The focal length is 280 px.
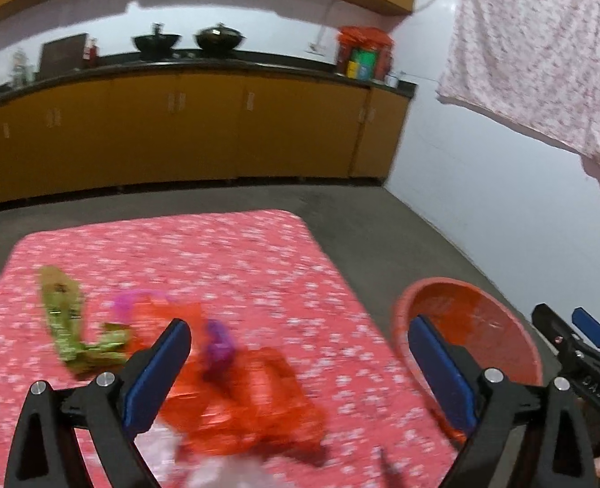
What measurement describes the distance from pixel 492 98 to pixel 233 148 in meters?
1.513

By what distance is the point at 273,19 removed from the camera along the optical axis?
4.928 feet

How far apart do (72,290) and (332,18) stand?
2327mm

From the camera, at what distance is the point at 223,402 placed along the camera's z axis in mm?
159

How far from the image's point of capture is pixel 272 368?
20.2 cm

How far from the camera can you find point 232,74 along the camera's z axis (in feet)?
4.070

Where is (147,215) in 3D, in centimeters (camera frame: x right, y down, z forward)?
(-78.9, -14.4, 127.3)

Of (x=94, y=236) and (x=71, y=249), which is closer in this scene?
(x=71, y=249)

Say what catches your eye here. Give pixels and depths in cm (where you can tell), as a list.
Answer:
- red bin [472,332]: 42.3 cm
- red flowered cloth [194,264]: 35.5 cm
- purple scrap [219,347]: 22.0 cm
- pink cloth [548,54]
- green wrapper [66,316]
- orange plastic bag [252,403]: 17.0 cm

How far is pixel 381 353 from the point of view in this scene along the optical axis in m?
0.286

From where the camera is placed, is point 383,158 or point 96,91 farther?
point 383,158

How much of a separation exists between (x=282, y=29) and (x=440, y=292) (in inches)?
80.50

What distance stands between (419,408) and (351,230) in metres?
1.294

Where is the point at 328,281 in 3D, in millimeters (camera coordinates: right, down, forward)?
(39, 50, 374)

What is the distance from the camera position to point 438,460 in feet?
0.581

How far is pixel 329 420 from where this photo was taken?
0.214 m

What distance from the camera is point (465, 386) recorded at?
62mm

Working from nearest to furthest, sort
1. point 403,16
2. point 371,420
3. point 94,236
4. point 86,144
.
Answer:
point 371,420 → point 94,236 → point 86,144 → point 403,16
